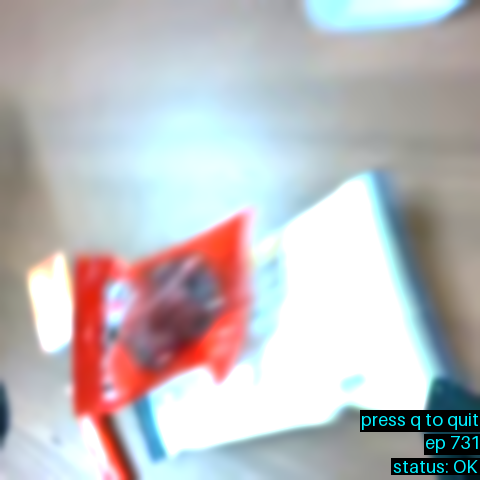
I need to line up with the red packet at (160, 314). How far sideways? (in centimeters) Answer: 3.4 cm left
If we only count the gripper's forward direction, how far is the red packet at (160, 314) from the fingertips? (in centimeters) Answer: 14.7 cm
